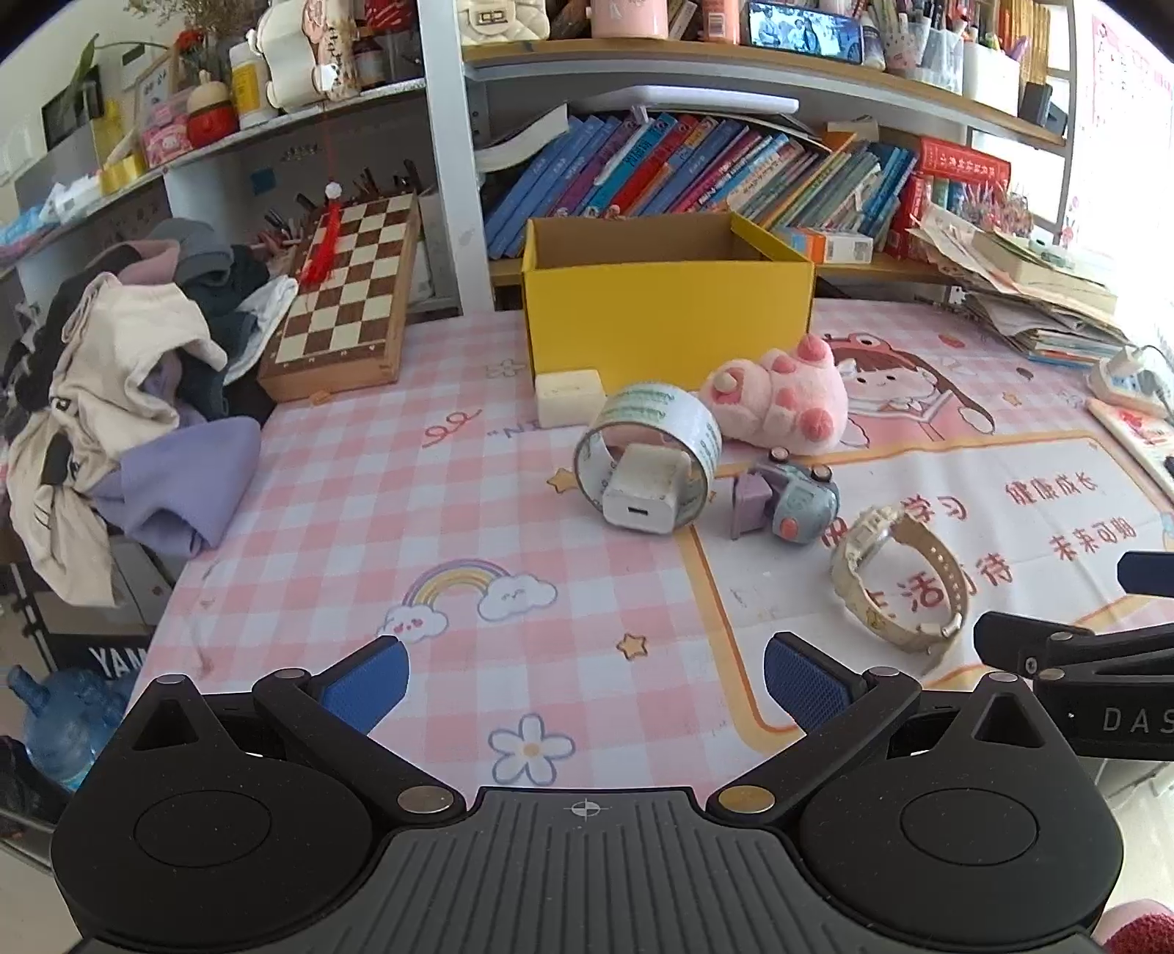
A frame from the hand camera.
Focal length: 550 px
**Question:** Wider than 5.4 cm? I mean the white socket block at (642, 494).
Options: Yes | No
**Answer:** No

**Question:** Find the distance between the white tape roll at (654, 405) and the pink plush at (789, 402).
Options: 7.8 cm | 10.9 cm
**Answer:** 10.9 cm

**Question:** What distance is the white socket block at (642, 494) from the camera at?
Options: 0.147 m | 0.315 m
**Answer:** 0.315 m

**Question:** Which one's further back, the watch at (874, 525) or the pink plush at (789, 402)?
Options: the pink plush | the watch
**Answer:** the pink plush

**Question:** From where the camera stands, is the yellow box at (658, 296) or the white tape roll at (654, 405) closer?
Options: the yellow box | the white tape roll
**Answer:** the white tape roll

